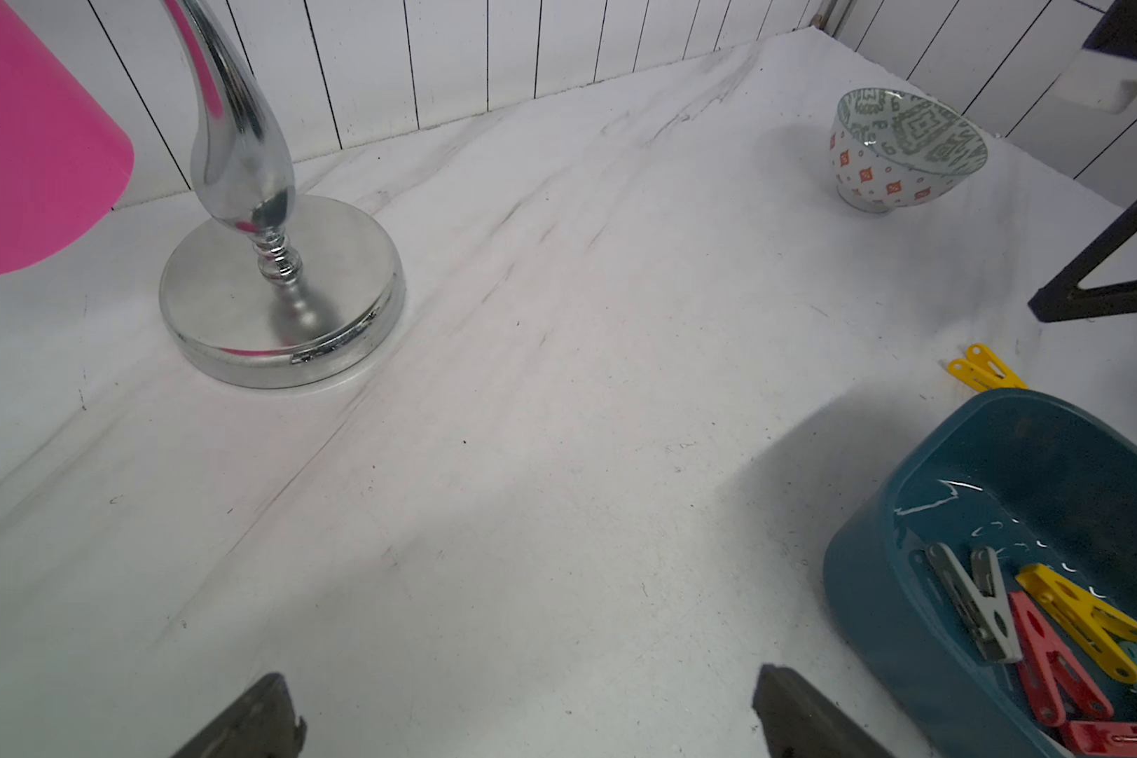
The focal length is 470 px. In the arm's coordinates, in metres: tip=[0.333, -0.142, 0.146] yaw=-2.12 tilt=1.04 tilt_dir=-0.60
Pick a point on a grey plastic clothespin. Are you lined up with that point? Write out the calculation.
Grey plastic clothespin: pixel (977, 590)
Going straight down, the gripper lands at: (485, 718)
Error right in the picture ≈ 0.256 m
Error up in the picture ≈ 0.053 m
Picture right, in the arm's axes = (cos(yaw), sin(yaw)) = (cos(-2.12), sin(-2.12)) = (-0.522, -0.853)
Picture up, in the arm's axes = (-sin(yaw), cos(yaw)) = (0.853, -0.522)
Move = error right × picture right + error up × picture up = 0.256 × (-0.522, -0.853) + 0.053 × (0.853, -0.522) = (-0.088, -0.246) m
Target = tip + move = (0.333, -0.142) + (-0.088, -0.246) = (0.245, -0.388) m
Length of the move = √((-0.088)² + (-0.246)²) = 0.261 m
Lined up (within 0.02 m)? 0.261 ≥ 0.02, so no
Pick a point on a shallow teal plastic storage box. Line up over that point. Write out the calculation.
Shallow teal plastic storage box: pixel (1023, 480)
Going straight down, the gripper lands at: (485, 718)
Error right in the picture ≈ 0.304 m
Error up in the picture ≈ 0.107 m
Picture right, in the arm's axes = (cos(yaw), sin(yaw)) = (cos(-2.12), sin(-2.12)) = (-0.522, -0.853)
Picture up, in the arm's axes = (-sin(yaw), cos(yaw)) = (0.853, -0.522)
Move = error right × picture right + error up × picture up = 0.304 × (-0.522, -0.853) + 0.107 × (0.853, -0.522) = (-0.067, -0.315) m
Target = tip + move = (0.333, -0.142) + (-0.067, -0.315) = (0.266, -0.457) m
Length of the move = √((-0.067)² + (-0.315)²) = 0.322 m
Lined up before the move (within 0.02 m)? 0.322 ≥ 0.02, so no
